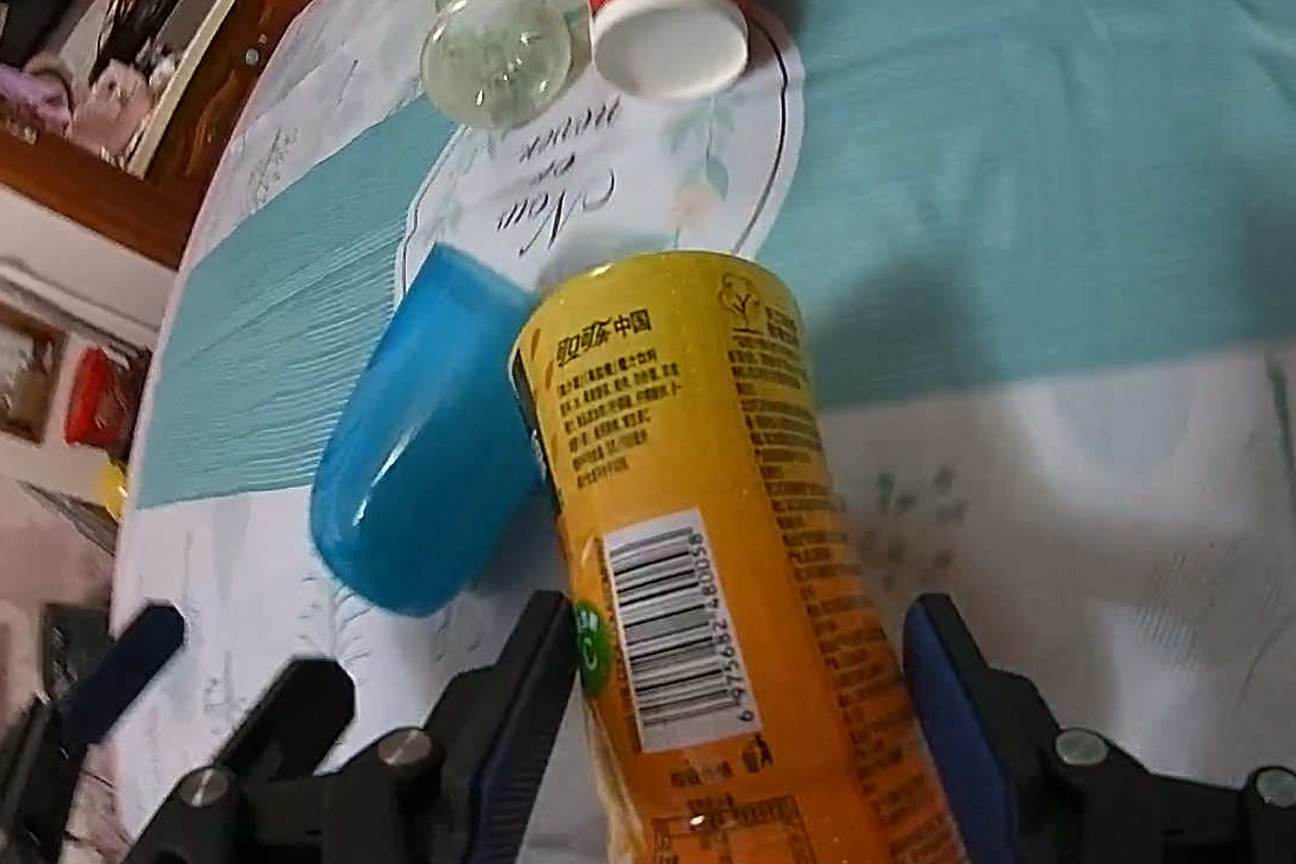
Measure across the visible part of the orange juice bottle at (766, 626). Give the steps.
True span ~ 4.6 cm
Endpoints: (582, 684), (870, 595)
Span in pixels = sqrt((870 - 582)**2 + (684 - 595)**2) = 301 px
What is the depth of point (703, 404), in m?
0.109
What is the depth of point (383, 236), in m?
0.322
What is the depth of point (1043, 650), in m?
0.145
